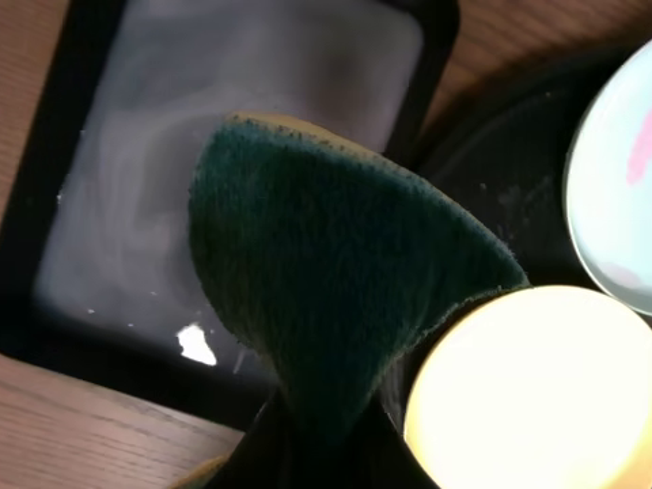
how far between the point at (200, 435) and the dark green sponge located at (319, 258) -> 26.1 cm
How far is the point at (474, 31) from where the picture was taken? -> 27.3 cm
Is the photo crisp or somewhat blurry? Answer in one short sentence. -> The photo is somewhat blurry.
Am I right that the point at (584, 291) is closer to the camera than the dark green sponge located at (319, 258), or not? -> Nope
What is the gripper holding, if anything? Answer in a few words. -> A dark green scouring sponge
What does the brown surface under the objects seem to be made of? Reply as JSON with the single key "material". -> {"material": "wood or wood-look laminate"}
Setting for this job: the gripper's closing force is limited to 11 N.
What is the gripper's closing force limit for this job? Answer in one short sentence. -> The closing force limit is 11 N.
Estimate the camera's range to the point at (59, 272). -> 26.7 cm
